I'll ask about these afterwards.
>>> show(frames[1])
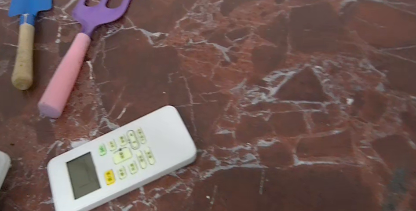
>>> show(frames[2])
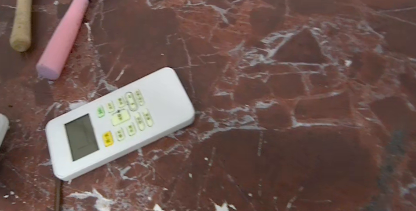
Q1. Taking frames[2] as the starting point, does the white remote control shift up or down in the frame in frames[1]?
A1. Down

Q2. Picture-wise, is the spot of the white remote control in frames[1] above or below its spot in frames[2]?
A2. Below

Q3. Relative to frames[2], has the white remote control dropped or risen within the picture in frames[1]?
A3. Dropped

